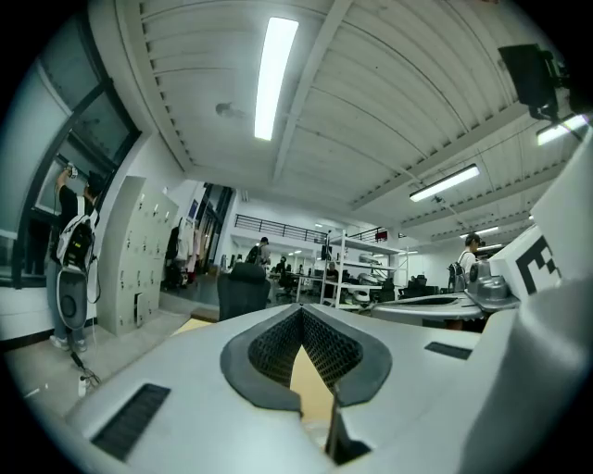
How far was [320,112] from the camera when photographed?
1.235 meters

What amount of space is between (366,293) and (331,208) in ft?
6.166

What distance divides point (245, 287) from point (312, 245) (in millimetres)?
3994

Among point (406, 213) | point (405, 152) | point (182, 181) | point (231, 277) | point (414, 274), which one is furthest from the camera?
point (414, 274)

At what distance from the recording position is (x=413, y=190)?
2122 millimetres

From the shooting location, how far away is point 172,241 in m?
2.081

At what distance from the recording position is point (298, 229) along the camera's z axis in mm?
5054

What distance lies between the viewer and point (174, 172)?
6.209 ft

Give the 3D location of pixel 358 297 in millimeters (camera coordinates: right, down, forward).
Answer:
(1073, 1113, 2337)

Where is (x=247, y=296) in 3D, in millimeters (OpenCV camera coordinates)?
(-455, 534, 1151)

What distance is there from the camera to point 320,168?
7.080 ft

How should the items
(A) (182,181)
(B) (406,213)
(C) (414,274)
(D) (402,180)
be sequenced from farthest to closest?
(C) (414,274) → (B) (406,213) → (A) (182,181) → (D) (402,180)

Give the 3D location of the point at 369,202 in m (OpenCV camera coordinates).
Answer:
(1.392, -0.688, 2.587)

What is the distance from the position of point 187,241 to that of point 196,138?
188.7 cm

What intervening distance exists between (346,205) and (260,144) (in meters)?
2.172

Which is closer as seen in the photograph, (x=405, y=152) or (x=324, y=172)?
(x=405, y=152)

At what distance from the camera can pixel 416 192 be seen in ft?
5.786

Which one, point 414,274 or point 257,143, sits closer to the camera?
point 257,143

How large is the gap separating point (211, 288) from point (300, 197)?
10.289 feet

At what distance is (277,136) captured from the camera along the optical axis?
162.5 cm

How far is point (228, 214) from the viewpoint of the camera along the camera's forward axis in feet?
14.576

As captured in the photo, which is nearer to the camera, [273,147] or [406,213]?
[273,147]

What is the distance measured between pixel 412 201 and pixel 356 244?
1.600m
